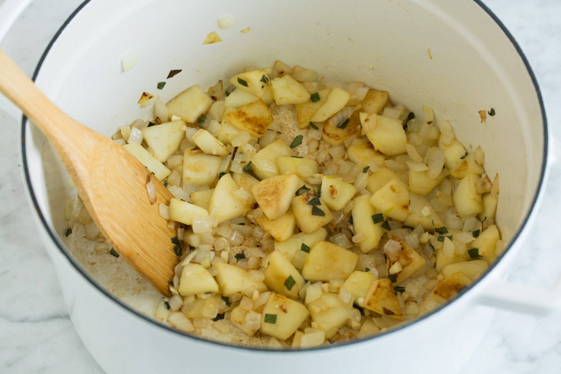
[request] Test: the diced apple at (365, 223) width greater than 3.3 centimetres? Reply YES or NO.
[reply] NO.
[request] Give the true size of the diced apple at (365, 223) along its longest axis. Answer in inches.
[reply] 1.1
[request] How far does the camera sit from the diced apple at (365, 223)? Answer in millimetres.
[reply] 441
